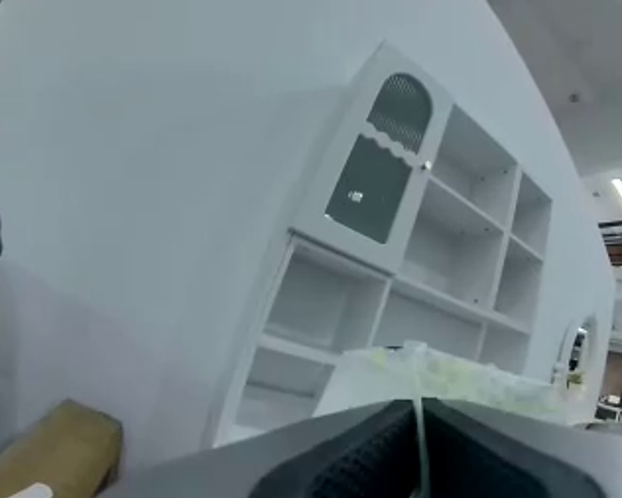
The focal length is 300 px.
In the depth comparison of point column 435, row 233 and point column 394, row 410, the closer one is point column 394, row 410.
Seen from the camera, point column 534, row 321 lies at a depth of 0.91 m.
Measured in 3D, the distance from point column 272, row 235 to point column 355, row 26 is 0.90 m.
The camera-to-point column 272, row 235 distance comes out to 0.91 m.
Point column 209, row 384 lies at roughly 0.83 m from the camera.
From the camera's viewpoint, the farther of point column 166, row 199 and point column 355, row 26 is point column 355, row 26.
